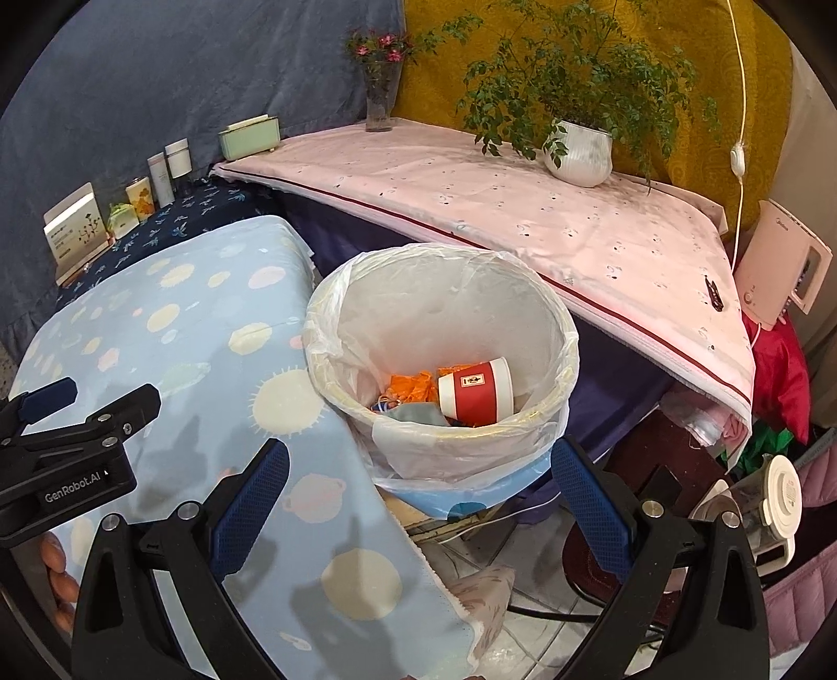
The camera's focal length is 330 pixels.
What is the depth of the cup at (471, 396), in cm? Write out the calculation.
Real span ≈ 8.9 cm
Opposite edges: (439, 404), (512, 387)
Span in pixels = √((512 − 439)² + (404 − 387)²) = 75 px
Distance = focal length × real span ÷ span in pixels = 330 × 8.9 ÷ 75 = 39.2 cm
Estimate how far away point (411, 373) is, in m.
0.47
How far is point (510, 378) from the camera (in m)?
0.37
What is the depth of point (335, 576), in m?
0.15
